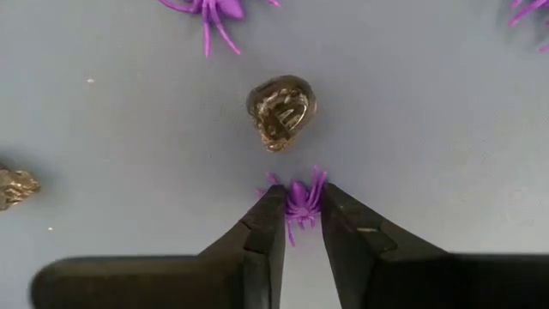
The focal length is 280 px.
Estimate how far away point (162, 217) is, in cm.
10.6
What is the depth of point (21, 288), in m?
0.123
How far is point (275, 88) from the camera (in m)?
0.083
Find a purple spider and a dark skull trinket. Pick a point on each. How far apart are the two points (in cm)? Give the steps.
Purple spider: pixel (300, 190), depth ≈ 10.0 cm
Dark skull trinket: pixel (282, 110), depth ≈ 8.4 cm
Offset in the image plane ≈ 2.7 cm
Depth offset = 10.0 − 8.4 = 1.6 cm
Straight-line distance = √(offset in the image plane² + depth offset²) = √(2.7² + 1.6²) = 3.1 cm
